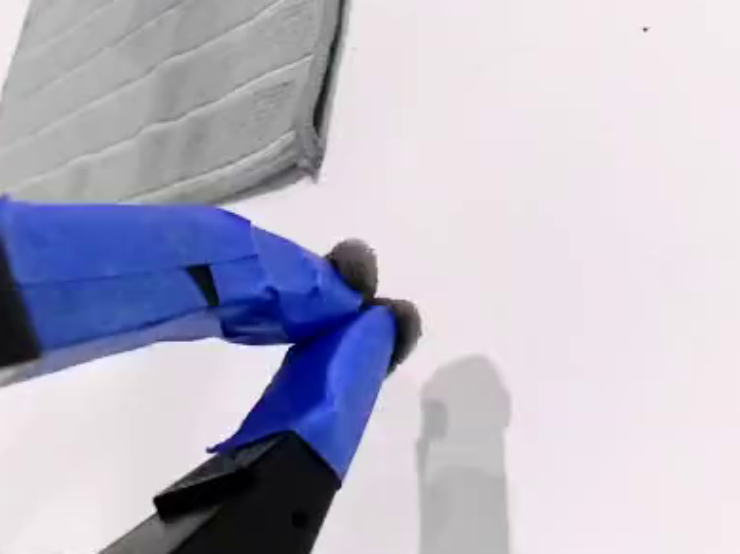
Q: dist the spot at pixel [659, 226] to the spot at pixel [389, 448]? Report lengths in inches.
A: Around 2.9 in
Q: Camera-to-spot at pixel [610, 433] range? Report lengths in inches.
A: Around 5.5 in
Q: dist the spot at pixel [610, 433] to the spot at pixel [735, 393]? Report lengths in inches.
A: Around 0.9 in
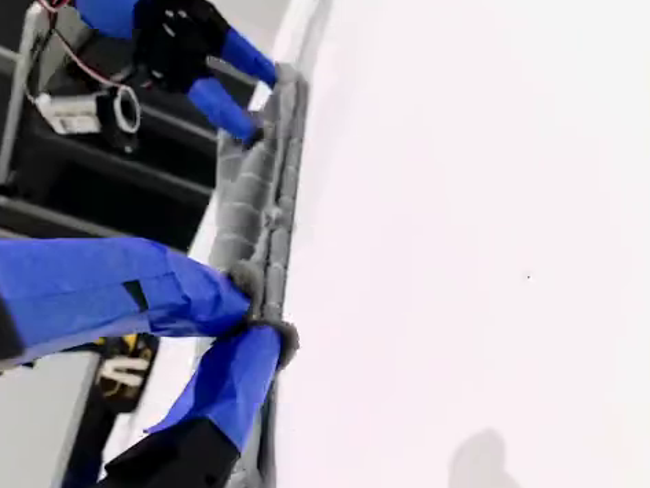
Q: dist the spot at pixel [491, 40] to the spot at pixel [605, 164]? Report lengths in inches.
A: Around 3.5 in
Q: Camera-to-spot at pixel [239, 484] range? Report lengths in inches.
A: Around 11.4 in
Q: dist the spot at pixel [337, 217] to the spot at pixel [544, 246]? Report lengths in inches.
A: Around 6.2 in
